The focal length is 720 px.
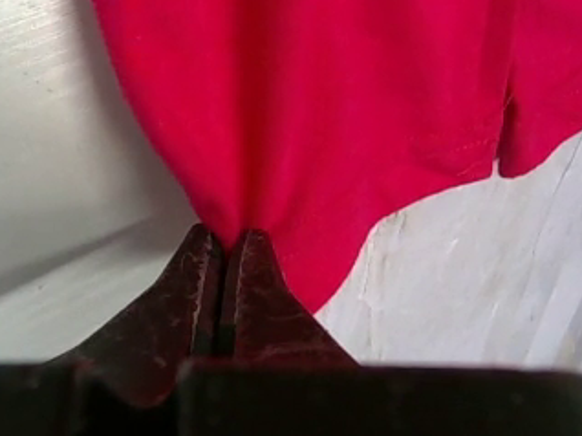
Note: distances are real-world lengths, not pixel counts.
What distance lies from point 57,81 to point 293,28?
4.6 centimetres

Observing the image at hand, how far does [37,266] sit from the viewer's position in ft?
0.480

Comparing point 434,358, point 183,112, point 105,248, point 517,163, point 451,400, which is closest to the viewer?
point 451,400

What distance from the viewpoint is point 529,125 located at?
213 millimetres

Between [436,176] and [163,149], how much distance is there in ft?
0.292

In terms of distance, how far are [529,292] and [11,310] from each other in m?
0.239

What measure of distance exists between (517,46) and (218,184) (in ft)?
0.319

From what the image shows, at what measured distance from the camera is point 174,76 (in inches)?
5.15

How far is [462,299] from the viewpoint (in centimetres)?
28.3

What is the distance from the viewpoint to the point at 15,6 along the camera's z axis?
0.112 m

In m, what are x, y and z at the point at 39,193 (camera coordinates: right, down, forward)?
(-0.049, -0.005, 0.136)

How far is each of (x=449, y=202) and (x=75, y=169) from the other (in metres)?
0.129

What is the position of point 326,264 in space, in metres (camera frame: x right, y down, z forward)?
(0.008, 0.011, 0.176)

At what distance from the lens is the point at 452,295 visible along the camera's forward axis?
274 mm

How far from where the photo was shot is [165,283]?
11.0 cm

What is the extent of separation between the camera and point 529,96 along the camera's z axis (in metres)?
0.207

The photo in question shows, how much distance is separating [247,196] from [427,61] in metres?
0.053

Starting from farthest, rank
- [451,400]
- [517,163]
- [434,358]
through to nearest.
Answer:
1. [434,358]
2. [517,163]
3. [451,400]

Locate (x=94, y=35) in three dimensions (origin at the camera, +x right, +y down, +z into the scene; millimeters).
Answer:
(-35, -32, 124)

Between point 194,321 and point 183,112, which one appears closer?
point 194,321

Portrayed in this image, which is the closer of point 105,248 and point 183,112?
point 183,112

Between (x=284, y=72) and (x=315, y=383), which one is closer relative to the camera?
(x=315, y=383)

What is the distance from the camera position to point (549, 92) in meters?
0.215
